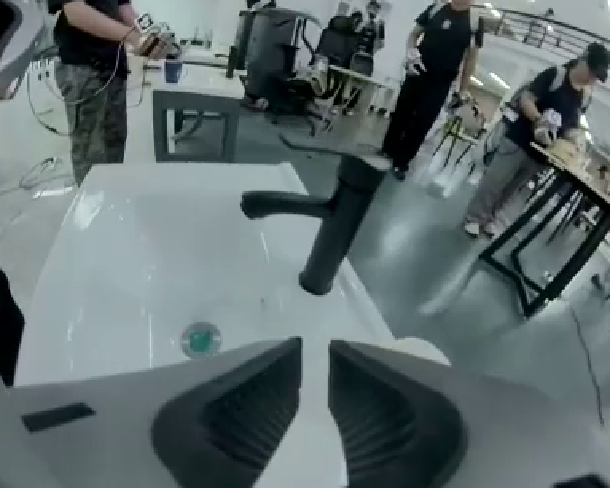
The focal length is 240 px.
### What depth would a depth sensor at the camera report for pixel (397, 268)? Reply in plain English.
1.14 m, roughly.

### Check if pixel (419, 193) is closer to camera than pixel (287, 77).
yep

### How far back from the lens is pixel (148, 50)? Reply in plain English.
It's about 0.59 m away.

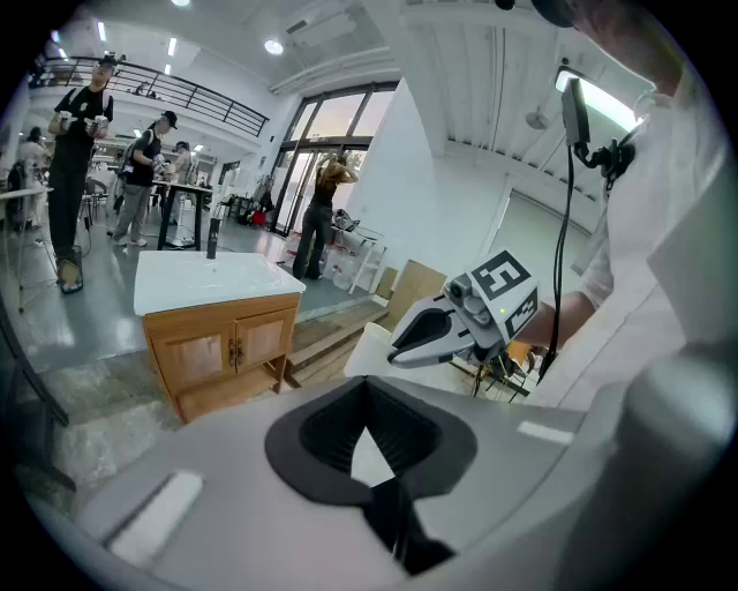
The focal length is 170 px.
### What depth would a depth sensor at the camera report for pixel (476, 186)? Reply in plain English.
1.99 m, roughly.

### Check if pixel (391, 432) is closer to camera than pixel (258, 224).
yep

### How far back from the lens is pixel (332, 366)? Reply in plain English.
It's about 1.23 m away.

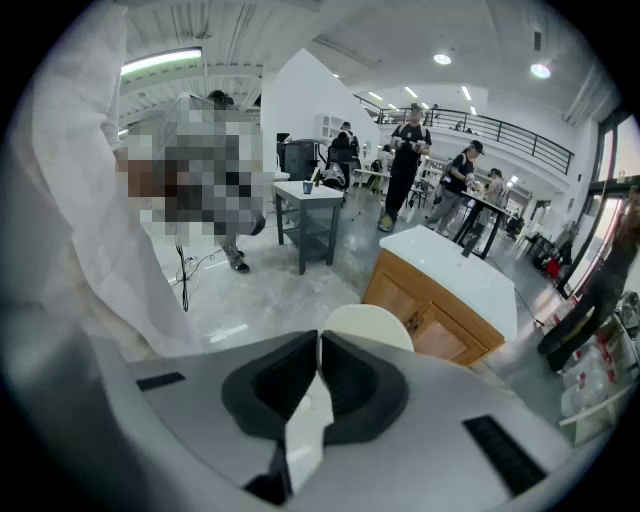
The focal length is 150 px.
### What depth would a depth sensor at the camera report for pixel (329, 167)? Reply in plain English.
2.43 m, roughly.

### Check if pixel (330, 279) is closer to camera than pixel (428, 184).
yep

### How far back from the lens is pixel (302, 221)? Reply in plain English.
It's about 1.15 m away.

